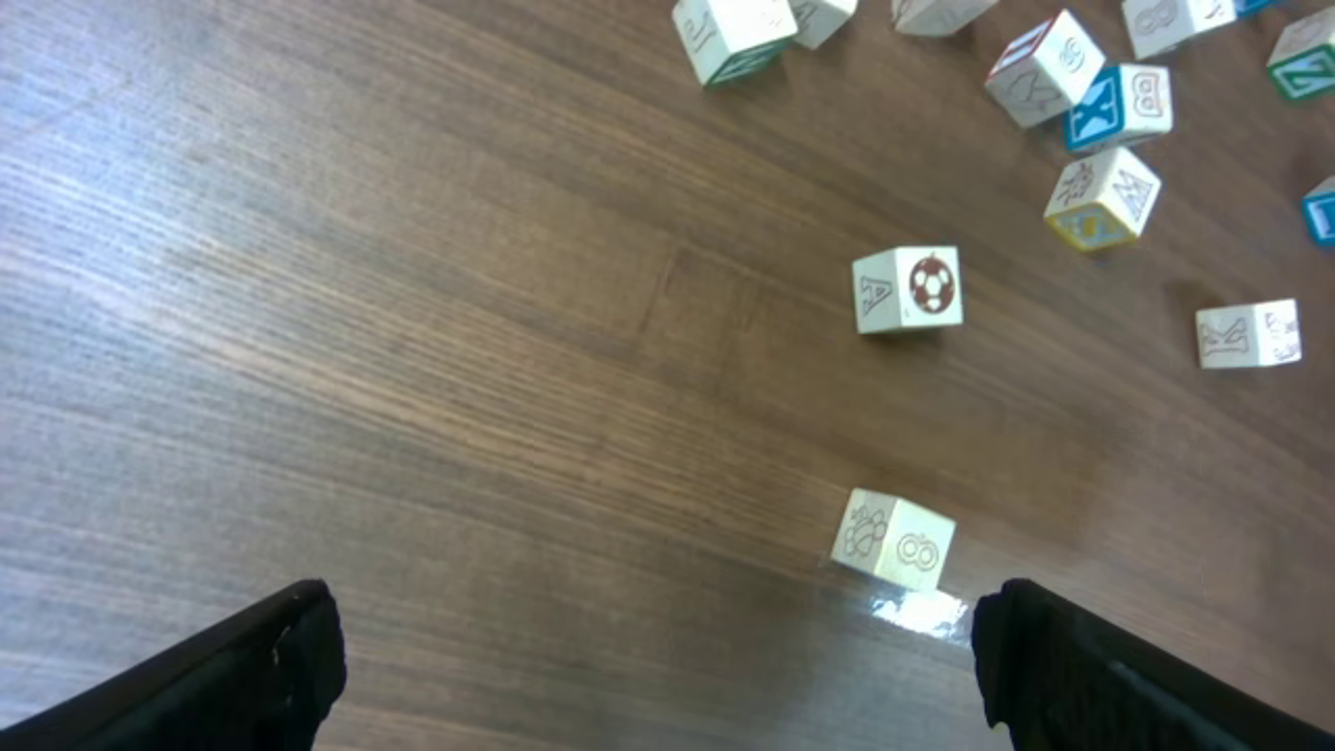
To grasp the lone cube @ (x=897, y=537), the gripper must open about 4 centimeters.
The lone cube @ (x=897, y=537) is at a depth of 25 centimeters.
